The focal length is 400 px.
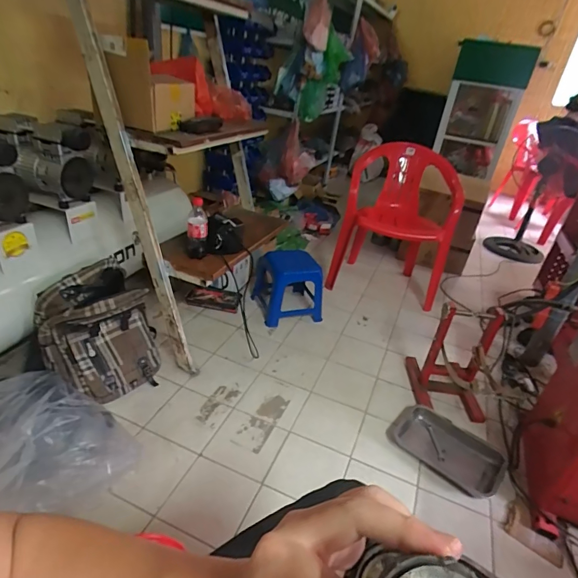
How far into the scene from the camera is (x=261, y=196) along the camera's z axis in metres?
2.580

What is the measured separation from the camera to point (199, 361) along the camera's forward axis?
1.426 m

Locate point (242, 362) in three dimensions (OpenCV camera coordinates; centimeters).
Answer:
(-17.1, 26.7, 145.4)

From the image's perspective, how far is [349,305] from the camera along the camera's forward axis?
1.842m

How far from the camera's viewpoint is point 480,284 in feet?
7.088

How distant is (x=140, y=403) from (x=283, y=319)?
0.667 m

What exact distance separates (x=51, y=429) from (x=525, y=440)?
131.3cm

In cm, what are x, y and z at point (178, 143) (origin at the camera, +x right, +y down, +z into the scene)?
(-28.6, -37.4, 103.4)

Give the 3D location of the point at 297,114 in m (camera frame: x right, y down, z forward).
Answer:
(0.046, -0.948, 2.173)

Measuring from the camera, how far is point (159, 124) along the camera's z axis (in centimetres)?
115.9

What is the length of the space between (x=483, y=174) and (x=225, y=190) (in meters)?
1.405

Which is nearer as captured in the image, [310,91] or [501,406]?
[501,406]

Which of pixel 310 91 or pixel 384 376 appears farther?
pixel 310 91

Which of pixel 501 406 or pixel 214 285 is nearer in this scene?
pixel 501 406

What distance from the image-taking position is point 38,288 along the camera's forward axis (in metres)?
1.123

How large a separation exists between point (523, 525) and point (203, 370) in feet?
3.386

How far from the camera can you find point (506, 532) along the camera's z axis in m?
1.023

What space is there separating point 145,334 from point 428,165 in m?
1.523

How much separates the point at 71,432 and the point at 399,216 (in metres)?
1.671

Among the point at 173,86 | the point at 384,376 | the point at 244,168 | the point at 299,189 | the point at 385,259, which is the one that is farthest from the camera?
the point at 299,189

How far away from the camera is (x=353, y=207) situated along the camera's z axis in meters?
1.735

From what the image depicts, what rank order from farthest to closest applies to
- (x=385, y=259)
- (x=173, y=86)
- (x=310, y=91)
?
(x=385, y=259) > (x=310, y=91) > (x=173, y=86)

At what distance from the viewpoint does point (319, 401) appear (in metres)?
1.366
